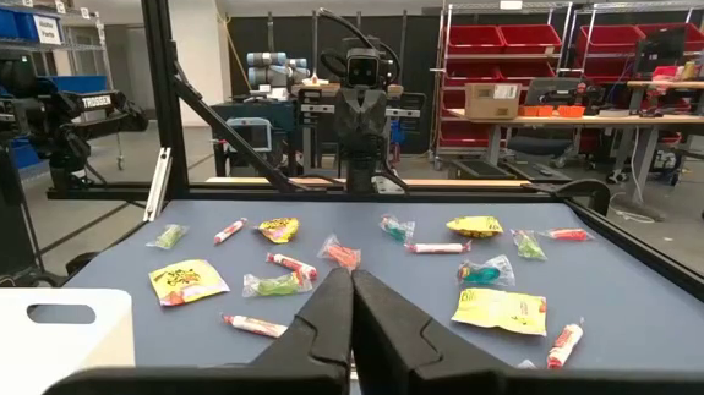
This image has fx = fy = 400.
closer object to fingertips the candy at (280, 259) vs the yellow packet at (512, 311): yellow packet
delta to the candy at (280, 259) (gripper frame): left by 5.6 cm, then down by 18.0 cm, then forward by 36.7 cm
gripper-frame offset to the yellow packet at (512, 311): right by 18.6 cm, then down by 17.4 cm, then forward by 24.2 cm
